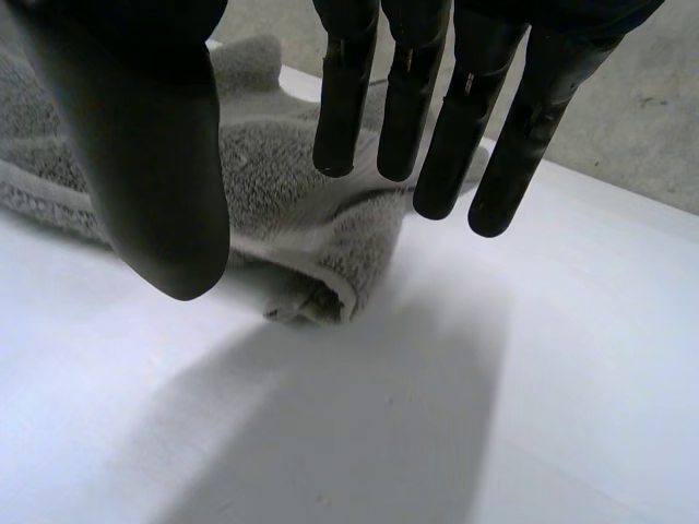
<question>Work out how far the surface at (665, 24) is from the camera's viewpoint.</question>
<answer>49.6cm</answer>
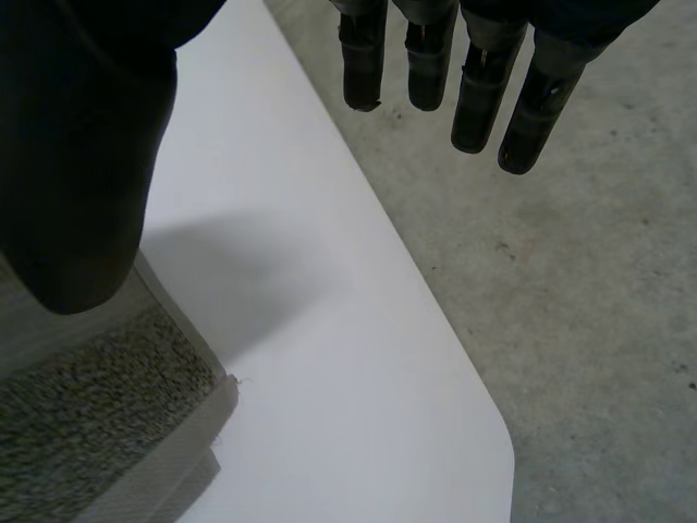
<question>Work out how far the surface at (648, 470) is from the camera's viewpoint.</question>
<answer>50.7cm</answer>
